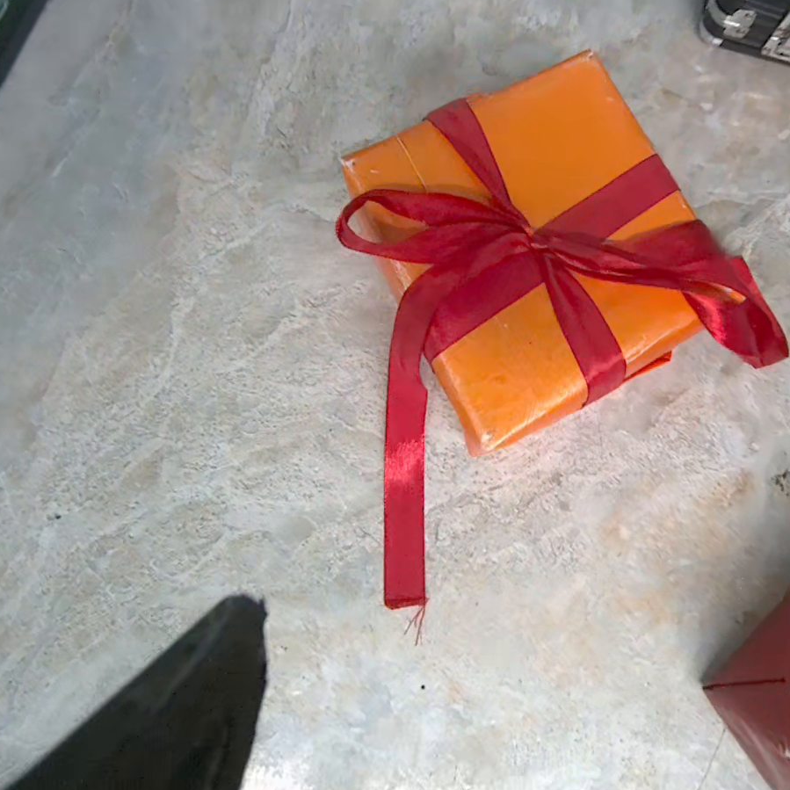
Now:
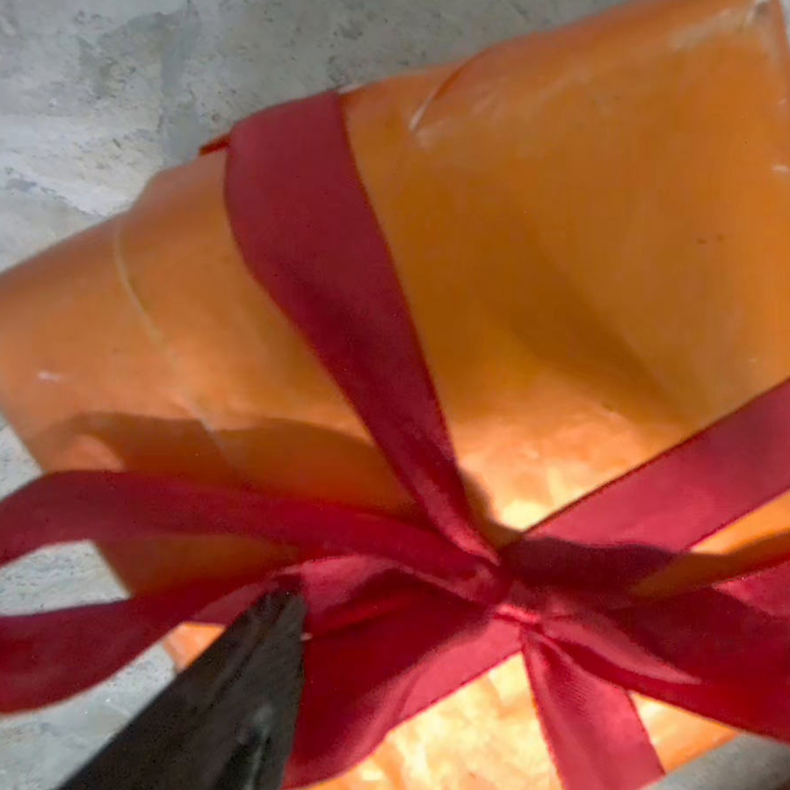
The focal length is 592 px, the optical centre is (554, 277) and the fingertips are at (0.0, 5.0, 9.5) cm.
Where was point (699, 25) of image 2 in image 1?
[572, 63]
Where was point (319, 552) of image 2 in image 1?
[463, 220]
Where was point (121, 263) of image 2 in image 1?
[399, 139]
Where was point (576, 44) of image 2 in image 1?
[537, 76]
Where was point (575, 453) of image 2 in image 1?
[555, 198]
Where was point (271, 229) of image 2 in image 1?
[448, 128]
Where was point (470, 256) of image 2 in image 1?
[512, 134]
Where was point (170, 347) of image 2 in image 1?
[414, 162]
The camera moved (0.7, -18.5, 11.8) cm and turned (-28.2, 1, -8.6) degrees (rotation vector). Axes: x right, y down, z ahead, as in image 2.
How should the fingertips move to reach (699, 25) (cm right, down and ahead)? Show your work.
Match in image 1: (572, 63)
Lens distortion: small, but non-square pixels can throw off triangulation
Depth by eye ≈ 9.4 cm
Right of the camera ≈ 2.3 cm
Down from the camera ≈ -3.7 cm
Offset = (right, down, depth) - fingertips = (2.3, -3.7, 9.4) - (0.0, 5.0, 9.5) = (2.3, -8.7, -0.1) cm
Between the fingers? no
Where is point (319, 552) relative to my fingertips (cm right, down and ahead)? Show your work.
Match in image 1: (463, 220)
Lens distortion: small
With the camera's turn undone = (463, 220) rotated by (28.2, -1, 8.6) degrees = (469, -136)
Disparity in y = -136 - 552 = -688 px
Pixels from centre = -136 - 277 = -413 px
Depth = (focal length * move down - pixels from centre * move ahead) / disparity = (592 * (-18.5) - (-413) * 11.8) / (-688) = (-10952 - (-4873.4)) / (-688) = -6078.6 / (-688) = 8.8 cm
Right of the camera ≈ -3.5 cm
Down from the camera ≈ 3.9 cm
Offset = (right, down, depth) - fingertips = (-3.5, 3.9, 8.8) - (0.0, 5.0, 9.5) = (-3.5, -1.1, -0.7) cm
Between the fingers? maybe
